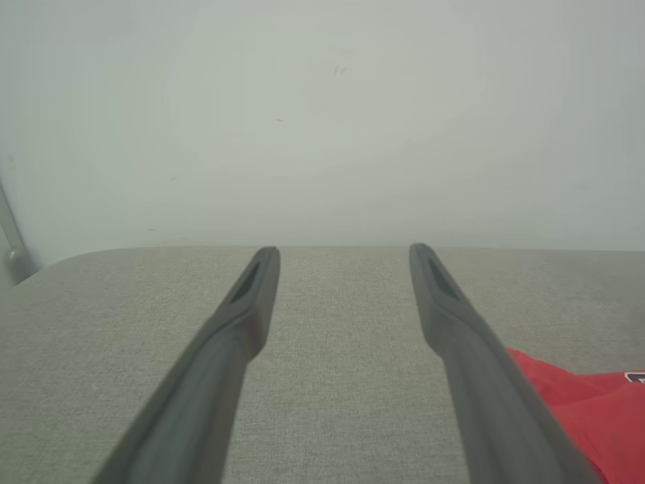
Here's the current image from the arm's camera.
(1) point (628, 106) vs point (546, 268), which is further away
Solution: point (628, 106)
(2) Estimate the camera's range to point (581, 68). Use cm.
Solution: 54.3 centimetres
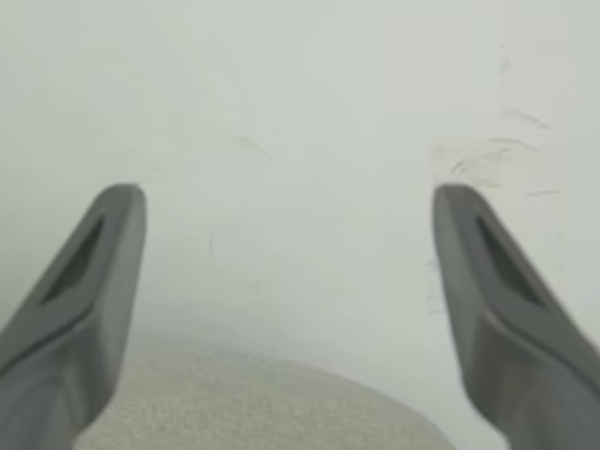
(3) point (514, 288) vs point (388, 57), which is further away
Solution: point (388, 57)
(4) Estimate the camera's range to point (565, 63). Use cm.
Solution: 55.5 centimetres
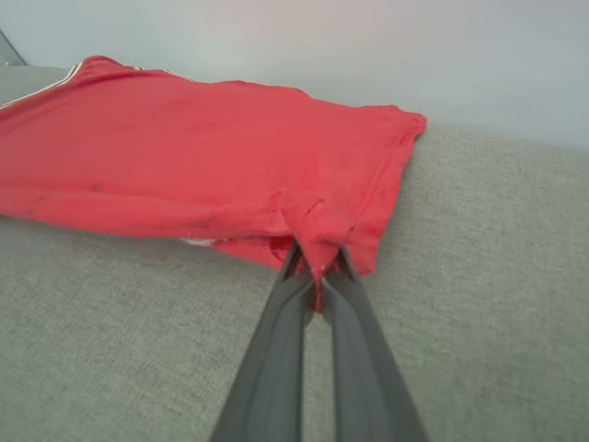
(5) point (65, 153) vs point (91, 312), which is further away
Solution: point (65, 153)
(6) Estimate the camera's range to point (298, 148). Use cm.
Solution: 23.8 centimetres
